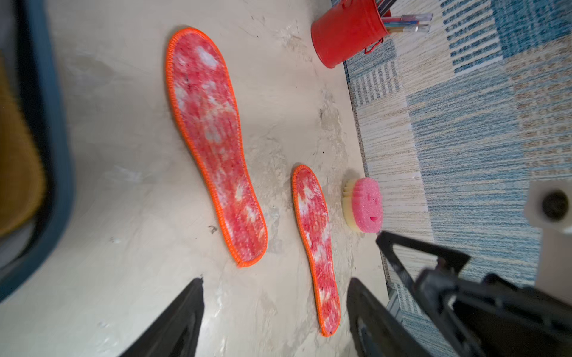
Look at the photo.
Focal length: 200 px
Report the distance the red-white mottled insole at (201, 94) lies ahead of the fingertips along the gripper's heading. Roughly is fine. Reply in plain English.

The approach depth from the fingertips to the red-white mottled insole at (201, 94) is about 15 centimeters.

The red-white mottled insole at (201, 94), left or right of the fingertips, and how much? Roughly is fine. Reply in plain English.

The sideways correction needed to align the end effector with the red-white mottled insole at (201, 94) is 8 centimeters left.

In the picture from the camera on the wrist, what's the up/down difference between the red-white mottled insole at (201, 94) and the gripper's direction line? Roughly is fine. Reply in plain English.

The gripper's vertical error to the red-white mottled insole at (201, 94), expressed in its own frame, is 6 centimeters up.

